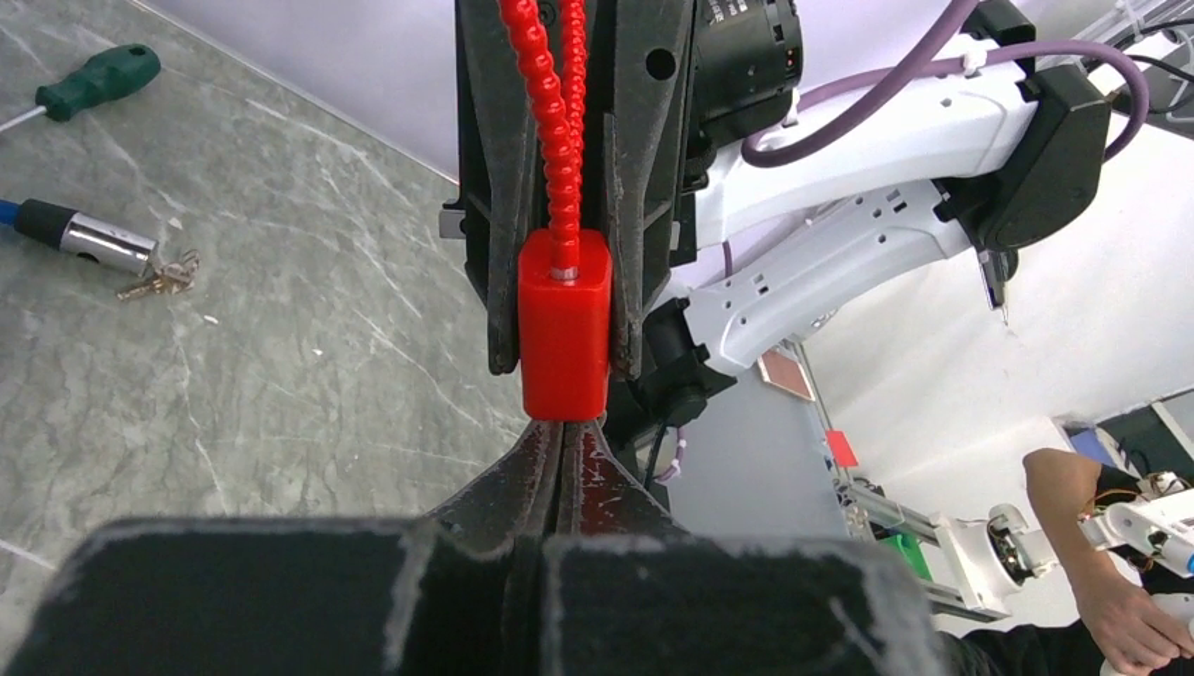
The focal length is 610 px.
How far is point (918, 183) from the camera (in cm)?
38.5
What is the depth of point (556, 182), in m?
0.107
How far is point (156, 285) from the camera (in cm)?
36.7
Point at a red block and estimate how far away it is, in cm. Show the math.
Location: (561, 309)
Edges: (520, 325), (608, 325)
Size in the image = 608 - 520 = 88 px
Actual size ≈ 1.7 cm
Distance from the camera = focal length × actual size / size in the image = 610 × 1.7 / 88 = 11.8 cm
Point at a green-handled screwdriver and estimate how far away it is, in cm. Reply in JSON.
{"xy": [121, 69], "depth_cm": 40.4}
